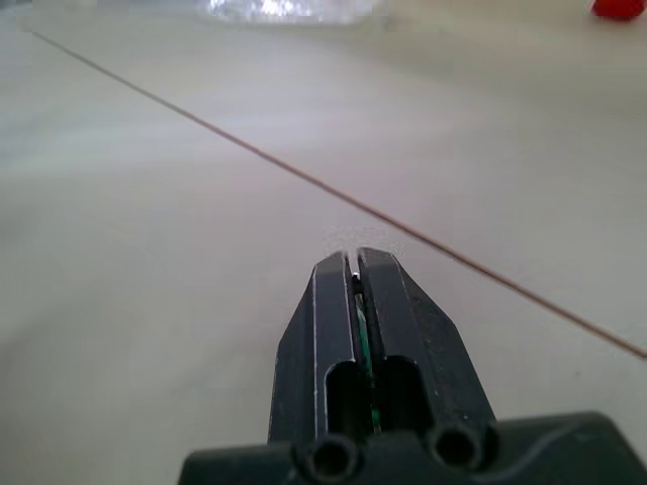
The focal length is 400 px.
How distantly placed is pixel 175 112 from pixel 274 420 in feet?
0.827

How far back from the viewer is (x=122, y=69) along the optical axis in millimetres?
316

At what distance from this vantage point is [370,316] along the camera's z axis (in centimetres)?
7.2

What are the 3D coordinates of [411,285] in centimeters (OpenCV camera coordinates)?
(1.7, 0.9, 7.7)

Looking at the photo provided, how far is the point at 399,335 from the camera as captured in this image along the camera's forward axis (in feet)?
0.215

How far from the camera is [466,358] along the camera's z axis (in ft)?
0.210

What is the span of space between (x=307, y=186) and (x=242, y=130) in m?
0.072

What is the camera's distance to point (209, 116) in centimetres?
25.9

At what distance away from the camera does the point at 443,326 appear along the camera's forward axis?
6.9cm

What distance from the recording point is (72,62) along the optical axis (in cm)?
32.6

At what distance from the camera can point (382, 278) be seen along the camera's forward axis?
7.9 cm

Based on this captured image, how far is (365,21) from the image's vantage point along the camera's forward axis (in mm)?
368

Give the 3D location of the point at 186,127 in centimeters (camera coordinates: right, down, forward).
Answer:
(-8.7, -7.2, 25.0)

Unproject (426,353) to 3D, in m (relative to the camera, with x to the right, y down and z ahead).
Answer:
(0.016, 0.018, 0.063)

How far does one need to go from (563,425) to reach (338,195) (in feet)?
0.511
